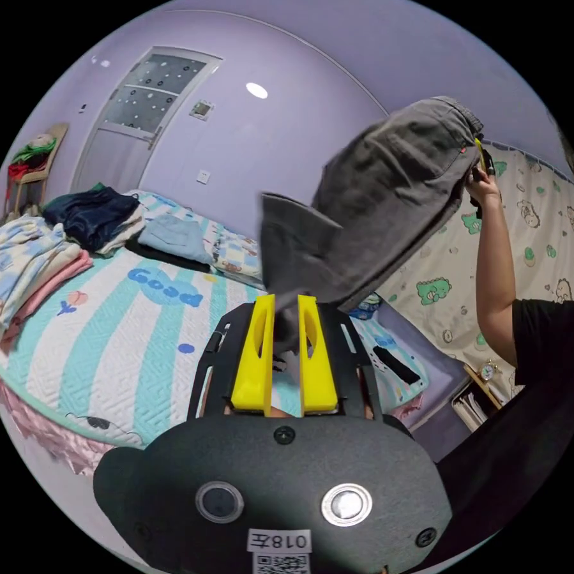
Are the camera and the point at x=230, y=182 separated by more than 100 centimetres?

yes

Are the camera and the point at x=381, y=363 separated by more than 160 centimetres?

no

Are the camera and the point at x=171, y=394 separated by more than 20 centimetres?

yes

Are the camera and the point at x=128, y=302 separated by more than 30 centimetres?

yes

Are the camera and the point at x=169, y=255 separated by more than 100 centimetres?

no

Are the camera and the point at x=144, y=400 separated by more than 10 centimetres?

yes

